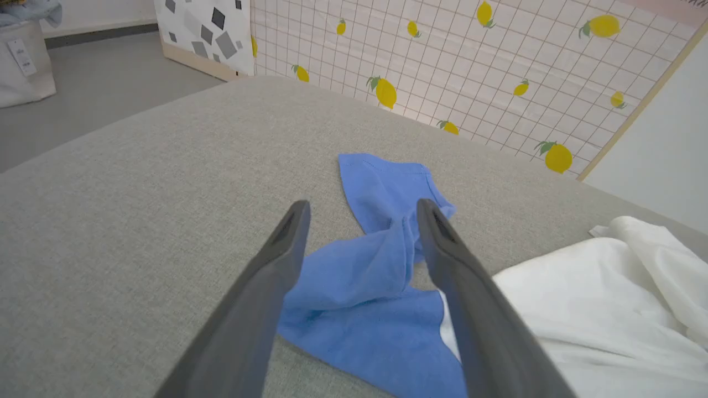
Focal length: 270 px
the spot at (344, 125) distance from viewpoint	374 millimeters
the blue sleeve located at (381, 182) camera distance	272 millimeters
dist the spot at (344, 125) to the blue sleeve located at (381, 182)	137 millimeters
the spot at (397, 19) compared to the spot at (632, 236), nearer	the spot at (632, 236)
